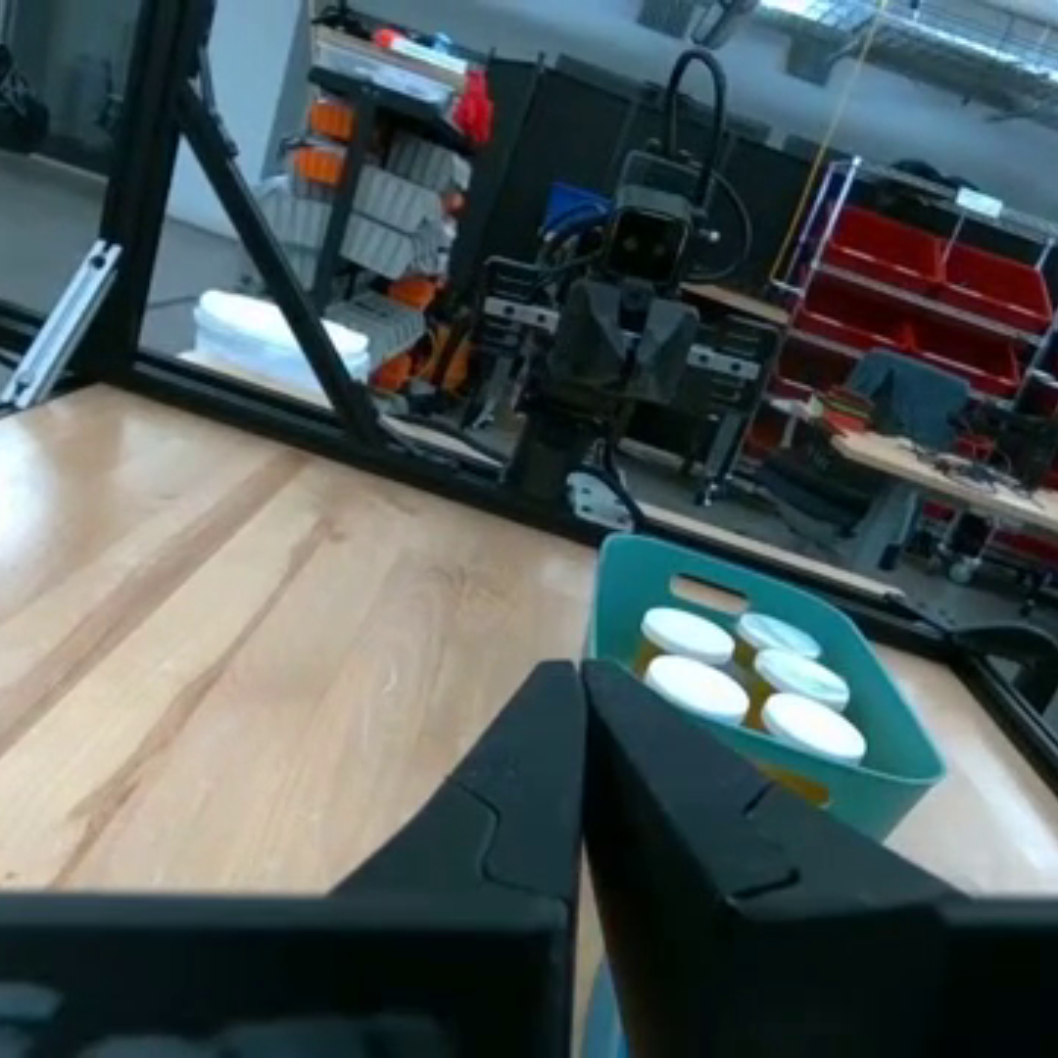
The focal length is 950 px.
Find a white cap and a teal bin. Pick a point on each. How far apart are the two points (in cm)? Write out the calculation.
White cap: pixel (706, 686), depth ≈ 40.8 cm
Teal bin: pixel (871, 792), depth ≈ 35.9 cm
Gap in the image plane ≈ 6.0 cm
Depth gap = 40.8 - 35.9 = 4.9 cm
Straight-line distance = √(gap in the image plane² + depth gap²) = √(6.0² + 4.9²) = 7.7 cm
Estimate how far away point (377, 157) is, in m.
2.579
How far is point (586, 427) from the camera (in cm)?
74.9
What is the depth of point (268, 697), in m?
0.423
